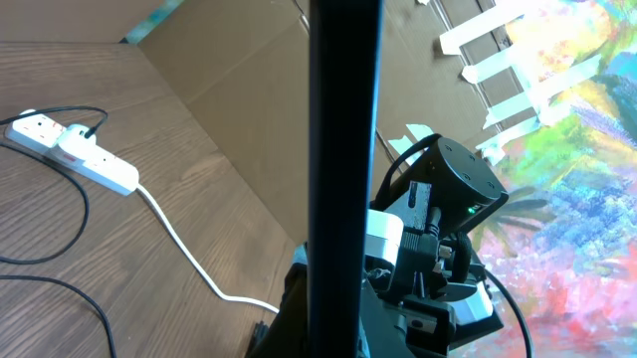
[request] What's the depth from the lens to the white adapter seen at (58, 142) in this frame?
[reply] approx. 20.1 in
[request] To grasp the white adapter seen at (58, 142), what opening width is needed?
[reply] approx. 2.9 in
